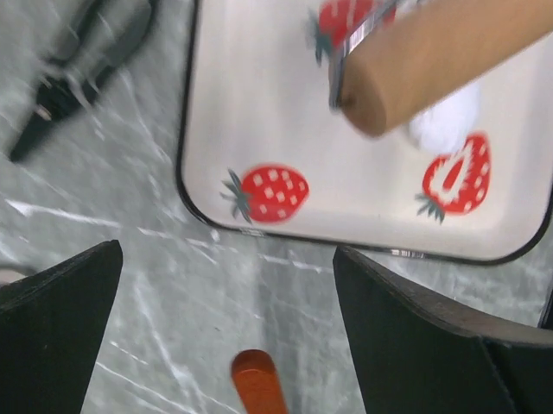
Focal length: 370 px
camera to the surface at (436,228) distance pls
I need it in centimetres. Just the number.
Answer:
28.8
Is the surface at (43,360) nearer to the camera than the surface at (315,394), or the other way round?
Answer:
surface at (43,360)
Determine whether the surface at (212,148) is located at a distance greater than 16 cm from the camera. (yes/no)
Answer:
Yes.
